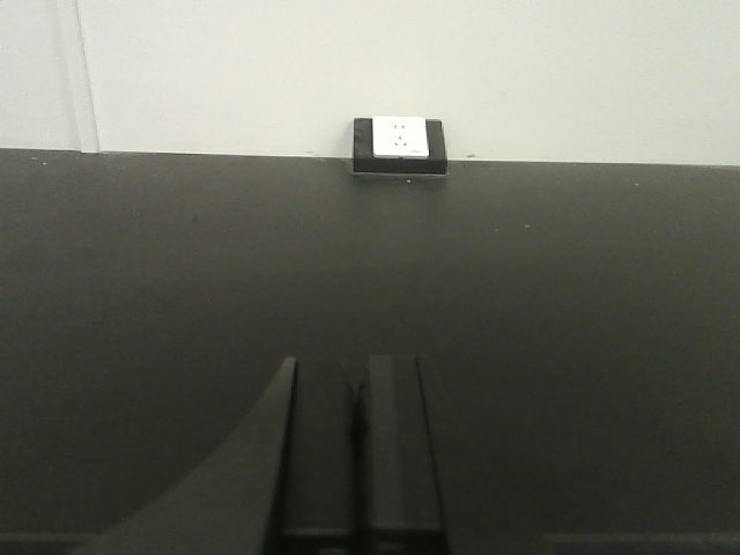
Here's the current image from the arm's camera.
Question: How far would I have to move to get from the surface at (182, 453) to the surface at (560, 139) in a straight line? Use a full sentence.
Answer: The surface at (182, 453) and the surface at (560, 139) sit about 82.0cm from each other.

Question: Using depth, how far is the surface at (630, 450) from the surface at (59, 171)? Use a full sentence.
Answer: Between the surface at (630, 450) and the surface at (59, 171), the distance is 79.9cm.

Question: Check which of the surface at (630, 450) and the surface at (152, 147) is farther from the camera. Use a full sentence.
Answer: Comparing how far the surface at (630, 450) and the surface at (152, 147) are from the camera, the farther is the surface at (152, 147).

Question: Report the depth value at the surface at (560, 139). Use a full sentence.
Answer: Along the camera's viewing axis, the surface at (560, 139) is 95.6cm out.

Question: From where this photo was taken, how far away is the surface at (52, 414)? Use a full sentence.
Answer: The surface at (52, 414) appears at a camera distance of 36.7cm.

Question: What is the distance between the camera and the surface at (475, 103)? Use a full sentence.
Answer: The depth at the surface at (475, 103) is 92.6cm.

